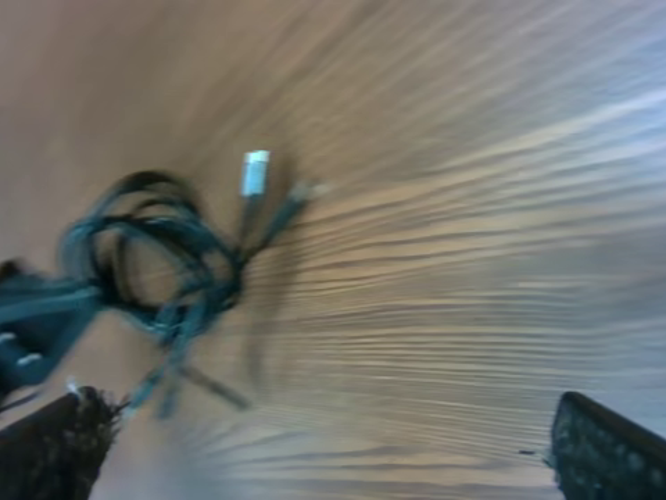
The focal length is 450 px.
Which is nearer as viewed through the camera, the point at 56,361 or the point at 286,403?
the point at 56,361

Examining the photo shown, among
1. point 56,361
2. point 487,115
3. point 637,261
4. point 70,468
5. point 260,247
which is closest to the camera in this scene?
point 70,468

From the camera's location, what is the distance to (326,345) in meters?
0.320

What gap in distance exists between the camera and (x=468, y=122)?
221 millimetres

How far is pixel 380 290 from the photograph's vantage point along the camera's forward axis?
27.8cm

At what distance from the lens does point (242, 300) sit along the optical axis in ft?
1.251

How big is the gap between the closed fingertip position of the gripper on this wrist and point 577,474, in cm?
4.8

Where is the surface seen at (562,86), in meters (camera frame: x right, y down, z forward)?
(0.099, -0.070, 0.191)

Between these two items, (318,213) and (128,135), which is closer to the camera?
(318,213)

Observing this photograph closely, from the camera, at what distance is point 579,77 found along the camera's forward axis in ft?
0.609

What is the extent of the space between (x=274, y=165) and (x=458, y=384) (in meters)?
0.191

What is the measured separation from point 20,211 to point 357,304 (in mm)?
787

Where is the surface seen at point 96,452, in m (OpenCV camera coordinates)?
(-0.047, 0.040, 0.089)

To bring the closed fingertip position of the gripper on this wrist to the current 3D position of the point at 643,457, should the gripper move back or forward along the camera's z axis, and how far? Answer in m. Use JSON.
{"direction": "back", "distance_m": 0.026}

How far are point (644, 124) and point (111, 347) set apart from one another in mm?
638

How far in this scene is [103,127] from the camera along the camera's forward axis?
510 mm

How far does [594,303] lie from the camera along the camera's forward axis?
0.197 metres

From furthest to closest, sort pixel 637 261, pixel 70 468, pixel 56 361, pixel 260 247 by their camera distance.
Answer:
pixel 260 247 > pixel 56 361 > pixel 637 261 > pixel 70 468

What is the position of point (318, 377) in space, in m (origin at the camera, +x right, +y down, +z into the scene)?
(-0.011, 0.093, 0.332)

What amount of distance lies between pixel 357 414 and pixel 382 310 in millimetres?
83

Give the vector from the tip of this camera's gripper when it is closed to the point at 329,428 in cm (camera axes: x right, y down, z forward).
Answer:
(-0.3, 9.8, 24.0)

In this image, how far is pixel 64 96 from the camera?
0.577 meters

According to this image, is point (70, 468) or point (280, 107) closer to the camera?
point (70, 468)

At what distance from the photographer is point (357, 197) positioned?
27.7 centimetres

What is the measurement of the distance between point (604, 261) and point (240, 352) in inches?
11.72

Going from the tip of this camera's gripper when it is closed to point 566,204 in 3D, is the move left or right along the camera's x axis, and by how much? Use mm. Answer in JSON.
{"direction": "right", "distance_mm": 103}

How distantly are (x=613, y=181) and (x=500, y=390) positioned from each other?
0.388 feet
